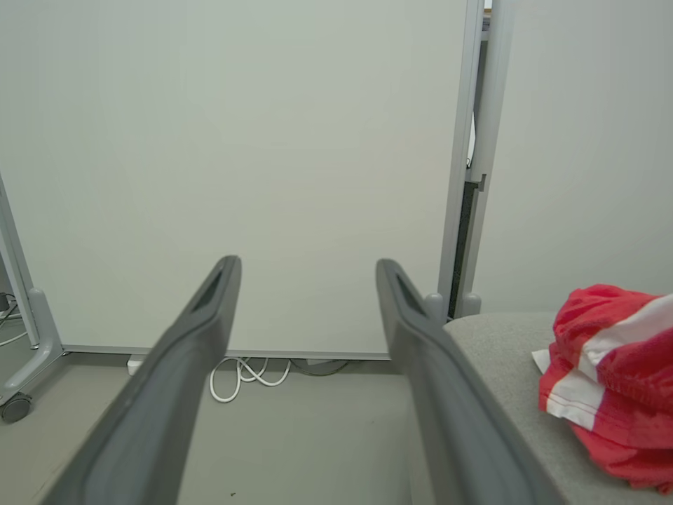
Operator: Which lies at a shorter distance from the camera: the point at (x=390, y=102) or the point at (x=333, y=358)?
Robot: the point at (x=390, y=102)
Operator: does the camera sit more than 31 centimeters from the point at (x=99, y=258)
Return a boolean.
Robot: true
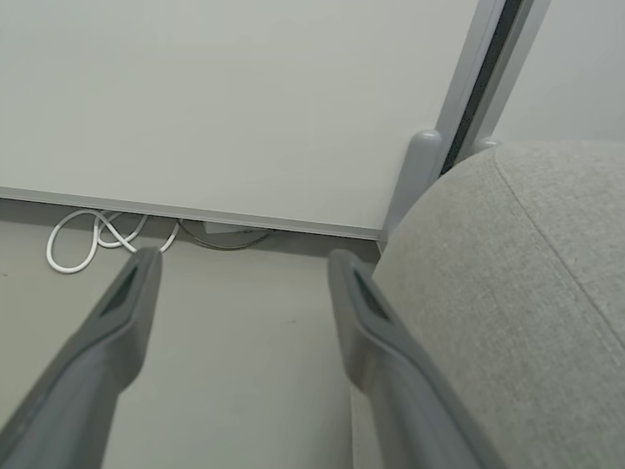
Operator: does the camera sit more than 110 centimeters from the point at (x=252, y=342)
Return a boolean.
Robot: false
